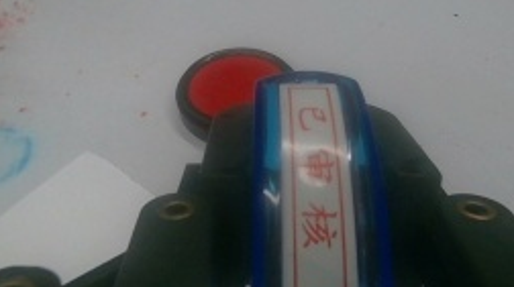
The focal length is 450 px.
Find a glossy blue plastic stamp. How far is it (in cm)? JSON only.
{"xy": [321, 218], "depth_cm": 7.6}
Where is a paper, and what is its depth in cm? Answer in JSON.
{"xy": [66, 228], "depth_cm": 20.3}
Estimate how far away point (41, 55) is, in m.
0.289
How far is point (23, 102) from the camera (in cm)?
26.0
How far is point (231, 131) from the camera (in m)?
0.093
